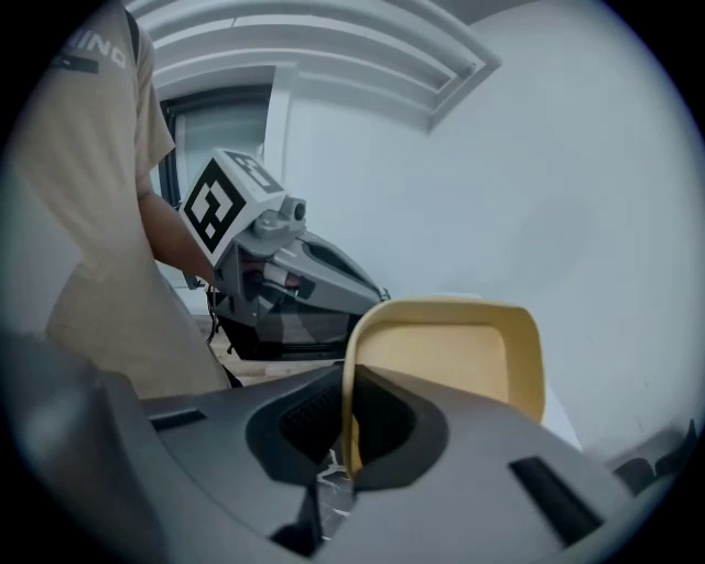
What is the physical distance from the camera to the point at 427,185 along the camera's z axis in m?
0.96

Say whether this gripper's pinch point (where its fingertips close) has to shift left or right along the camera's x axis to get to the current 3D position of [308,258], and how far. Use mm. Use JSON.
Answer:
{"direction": "left", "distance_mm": 32}

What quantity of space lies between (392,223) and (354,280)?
1.16 metres

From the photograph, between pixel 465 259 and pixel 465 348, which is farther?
pixel 465 259

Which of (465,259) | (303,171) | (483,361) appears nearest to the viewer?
(483,361)

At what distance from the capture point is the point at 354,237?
1206 mm

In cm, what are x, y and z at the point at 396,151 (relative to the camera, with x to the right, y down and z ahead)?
(28.4, -85.3, 91.9)

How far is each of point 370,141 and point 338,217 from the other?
54.3 centimetres

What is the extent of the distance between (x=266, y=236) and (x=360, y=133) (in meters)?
1.13

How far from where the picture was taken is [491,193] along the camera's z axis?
0.57 m

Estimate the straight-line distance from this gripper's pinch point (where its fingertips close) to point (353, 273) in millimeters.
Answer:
94

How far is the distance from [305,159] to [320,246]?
3.313 ft

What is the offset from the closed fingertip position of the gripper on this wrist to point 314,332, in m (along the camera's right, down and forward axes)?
(-0.084, 0.069, 0.271)

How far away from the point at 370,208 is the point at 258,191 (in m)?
1.11

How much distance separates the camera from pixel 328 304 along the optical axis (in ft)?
0.47

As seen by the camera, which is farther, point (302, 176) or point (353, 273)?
point (302, 176)

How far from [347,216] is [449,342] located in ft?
3.63

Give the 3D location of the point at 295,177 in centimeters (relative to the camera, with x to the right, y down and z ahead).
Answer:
(-35.4, -63.8, 90.8)

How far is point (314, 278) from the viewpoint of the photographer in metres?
0.13

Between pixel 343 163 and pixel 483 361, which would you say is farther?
pixel 343 163

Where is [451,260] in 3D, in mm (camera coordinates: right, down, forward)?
(540, -110, 835)

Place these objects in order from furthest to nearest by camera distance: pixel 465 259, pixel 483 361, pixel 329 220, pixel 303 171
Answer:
pixel 329 220 → pixel 303 171 → pixel 465 259 → pixel 483 361

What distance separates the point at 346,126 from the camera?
0.79 metres

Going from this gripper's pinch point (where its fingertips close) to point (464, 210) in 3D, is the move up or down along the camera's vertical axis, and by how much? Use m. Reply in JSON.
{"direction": "up", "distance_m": 0.414}

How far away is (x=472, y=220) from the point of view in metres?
0.69

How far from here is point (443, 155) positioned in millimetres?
806

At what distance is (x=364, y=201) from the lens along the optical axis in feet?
3.52
